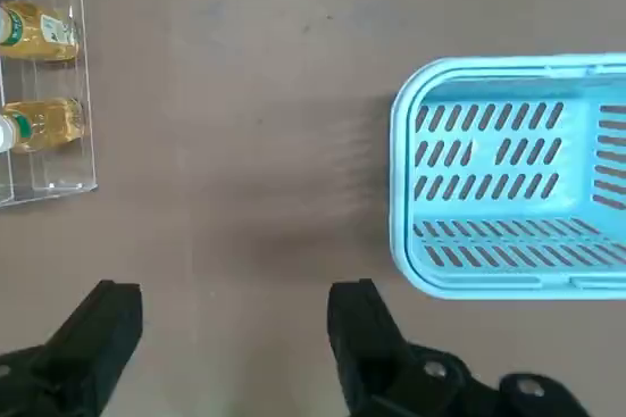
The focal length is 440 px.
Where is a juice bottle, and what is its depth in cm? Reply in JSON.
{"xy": [24, 30], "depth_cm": 47.9}
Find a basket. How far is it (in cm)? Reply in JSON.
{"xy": [508, 146], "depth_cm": 58.0}
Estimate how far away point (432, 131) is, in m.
0.583
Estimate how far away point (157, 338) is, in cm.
65.0
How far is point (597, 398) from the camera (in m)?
0.632
